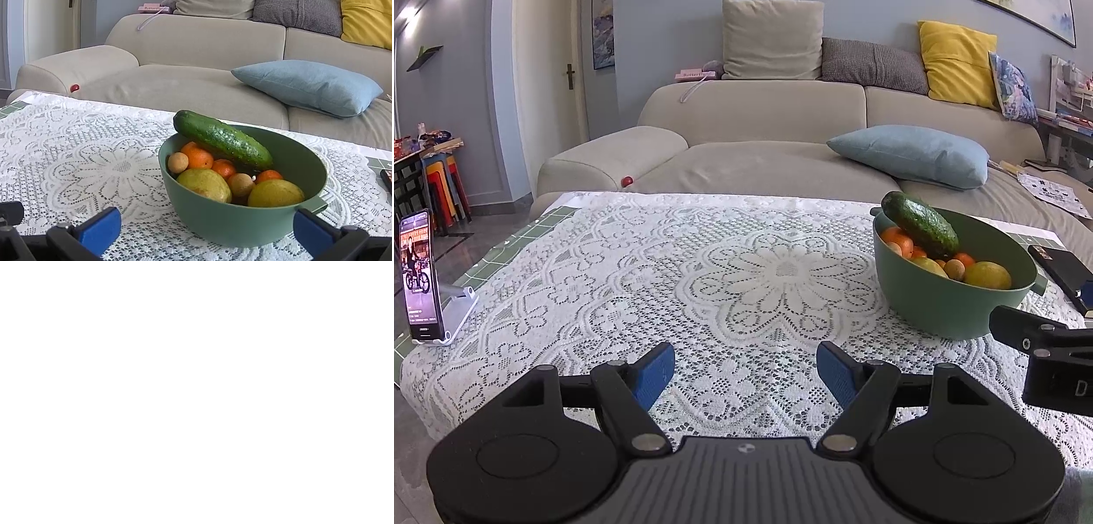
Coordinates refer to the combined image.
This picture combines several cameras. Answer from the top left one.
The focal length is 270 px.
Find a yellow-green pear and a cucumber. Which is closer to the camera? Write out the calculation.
Yellow-green pear: at (205, 185), depth ≈ 29.4 cm
Cucumber: at (223, 138), depth ≈ 32.9 cm
Comparison: 29.4 < 32.9
Closer: yellow-green pear
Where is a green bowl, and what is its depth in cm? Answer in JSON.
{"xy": [241, 224], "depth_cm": 23.7}
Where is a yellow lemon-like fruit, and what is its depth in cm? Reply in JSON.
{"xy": [275, 194], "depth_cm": 28.8}
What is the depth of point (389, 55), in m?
1.132
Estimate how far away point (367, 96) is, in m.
0.710
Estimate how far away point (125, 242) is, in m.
0.278
